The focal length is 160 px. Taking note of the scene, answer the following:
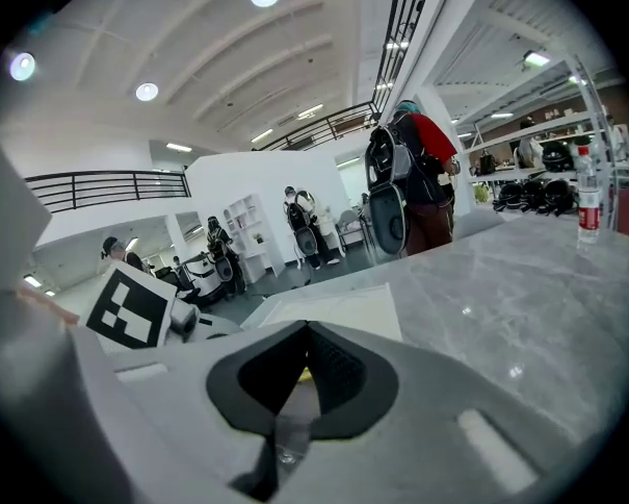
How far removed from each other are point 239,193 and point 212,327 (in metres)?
3.98

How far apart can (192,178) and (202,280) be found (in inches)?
117.88

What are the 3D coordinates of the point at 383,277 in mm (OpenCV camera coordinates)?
(206, 78, 450)

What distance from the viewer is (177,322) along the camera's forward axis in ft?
0.34

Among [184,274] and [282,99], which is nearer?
[184,274]

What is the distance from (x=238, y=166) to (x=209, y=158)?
1073 mm

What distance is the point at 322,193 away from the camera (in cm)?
314.9

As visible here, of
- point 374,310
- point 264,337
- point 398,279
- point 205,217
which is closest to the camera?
point 264,337

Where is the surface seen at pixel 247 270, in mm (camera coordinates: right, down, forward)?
(-1602, 448, 3604)

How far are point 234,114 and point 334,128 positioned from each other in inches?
149.10

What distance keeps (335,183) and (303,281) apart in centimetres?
205.2

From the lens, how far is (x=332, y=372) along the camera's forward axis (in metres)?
0.08

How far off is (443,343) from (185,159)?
673.9cm

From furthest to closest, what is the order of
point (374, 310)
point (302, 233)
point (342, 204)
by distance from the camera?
point (342, 204) > point (302, 233) > point (374, 310)

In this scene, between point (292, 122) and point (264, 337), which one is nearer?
point (264, 337)

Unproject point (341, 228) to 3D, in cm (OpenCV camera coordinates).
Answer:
(55.2, -47.6, 315.3)

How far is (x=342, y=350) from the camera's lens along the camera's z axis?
2.74 inches

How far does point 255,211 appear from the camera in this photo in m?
3.49

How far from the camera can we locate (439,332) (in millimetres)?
210

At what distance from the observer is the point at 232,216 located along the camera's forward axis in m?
3.60

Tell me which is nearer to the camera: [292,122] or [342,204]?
[342,204]

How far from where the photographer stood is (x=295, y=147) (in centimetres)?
415.8

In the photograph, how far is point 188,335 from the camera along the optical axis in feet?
0.39
